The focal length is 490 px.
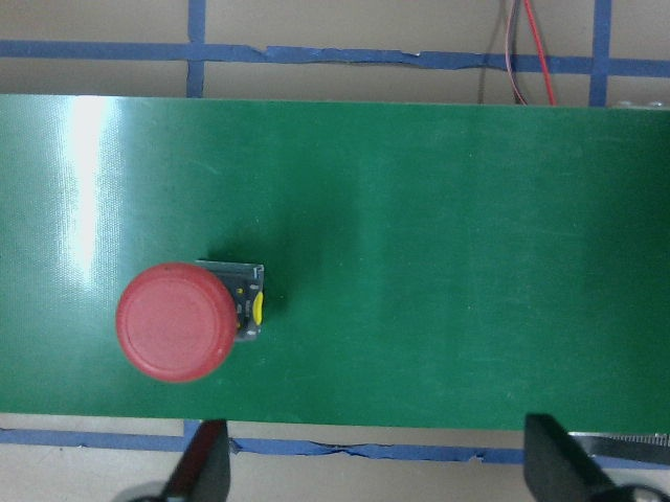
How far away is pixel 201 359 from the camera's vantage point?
15.7 cm

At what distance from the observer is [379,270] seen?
223mm

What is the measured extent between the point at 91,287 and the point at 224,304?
103 mm

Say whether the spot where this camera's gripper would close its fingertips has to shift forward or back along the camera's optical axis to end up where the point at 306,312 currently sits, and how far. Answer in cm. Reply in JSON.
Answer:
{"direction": "forward", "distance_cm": 6.5}

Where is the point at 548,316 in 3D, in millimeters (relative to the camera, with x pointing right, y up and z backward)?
(97, -30, -224)

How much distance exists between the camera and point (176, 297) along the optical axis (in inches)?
6.15

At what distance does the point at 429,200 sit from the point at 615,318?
4.00 inches

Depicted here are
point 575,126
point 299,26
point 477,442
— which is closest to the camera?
point 575,126

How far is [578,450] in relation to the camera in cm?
12.1

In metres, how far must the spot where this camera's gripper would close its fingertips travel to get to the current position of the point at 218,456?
0.052

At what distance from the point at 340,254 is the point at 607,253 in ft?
0.399

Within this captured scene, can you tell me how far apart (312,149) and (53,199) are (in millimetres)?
122

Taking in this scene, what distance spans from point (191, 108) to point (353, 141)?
75mm

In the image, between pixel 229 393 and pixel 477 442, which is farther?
pixel 477 442

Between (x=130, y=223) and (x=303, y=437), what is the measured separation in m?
0.170

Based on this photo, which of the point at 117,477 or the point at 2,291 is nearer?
the point at 2,291

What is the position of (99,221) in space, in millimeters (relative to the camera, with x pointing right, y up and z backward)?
(-109, 14, -225)

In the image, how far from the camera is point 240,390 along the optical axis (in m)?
0.227

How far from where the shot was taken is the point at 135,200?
8.80 inches

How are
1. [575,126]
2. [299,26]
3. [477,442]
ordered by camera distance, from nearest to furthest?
1. [575,126]
2. [299,26]
3. [477,442]

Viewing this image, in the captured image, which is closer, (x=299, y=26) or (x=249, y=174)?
(x=249, y=174)

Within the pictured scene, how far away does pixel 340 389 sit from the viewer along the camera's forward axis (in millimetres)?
226

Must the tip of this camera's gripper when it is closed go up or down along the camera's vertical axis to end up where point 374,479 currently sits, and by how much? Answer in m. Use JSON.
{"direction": "down", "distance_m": 0.087}

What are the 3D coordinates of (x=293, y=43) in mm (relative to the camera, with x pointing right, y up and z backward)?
(-25, 121, -284)

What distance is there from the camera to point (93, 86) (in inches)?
11.32

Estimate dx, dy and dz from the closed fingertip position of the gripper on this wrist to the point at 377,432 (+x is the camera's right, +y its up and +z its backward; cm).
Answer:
(1.3, -5.6, -14.4)

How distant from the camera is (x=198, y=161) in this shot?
221 millimetres
